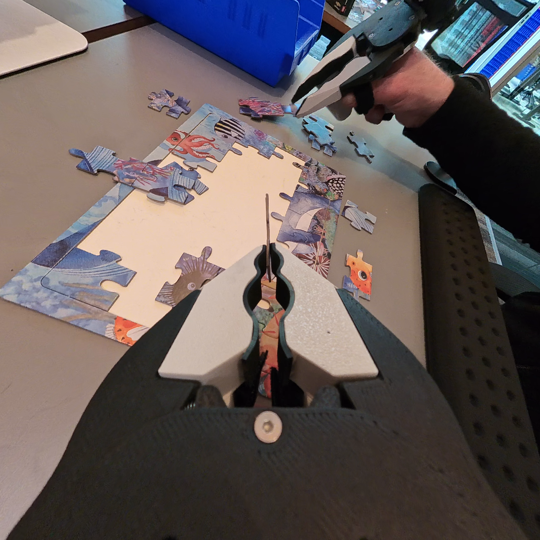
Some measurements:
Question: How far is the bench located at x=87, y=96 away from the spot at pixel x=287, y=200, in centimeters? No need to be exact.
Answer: Roughly 24 cm.

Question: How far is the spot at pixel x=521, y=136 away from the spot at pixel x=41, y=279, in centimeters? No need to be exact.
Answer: Roughly 52 cm.

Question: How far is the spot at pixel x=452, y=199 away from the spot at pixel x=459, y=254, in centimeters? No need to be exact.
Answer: Roughly 12 cm.

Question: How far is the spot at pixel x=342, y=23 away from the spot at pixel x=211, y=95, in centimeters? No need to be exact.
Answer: Roughly 134 cm.

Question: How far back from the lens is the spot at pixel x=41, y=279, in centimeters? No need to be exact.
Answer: Roughly 15 cm.

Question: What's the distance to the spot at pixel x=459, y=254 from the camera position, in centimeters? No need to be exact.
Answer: Roughly 29 cm.

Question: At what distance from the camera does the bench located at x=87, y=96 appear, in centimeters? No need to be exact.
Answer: Roughly 24 cm.

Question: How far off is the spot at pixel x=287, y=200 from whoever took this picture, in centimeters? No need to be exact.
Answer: Roughly 27 cm.

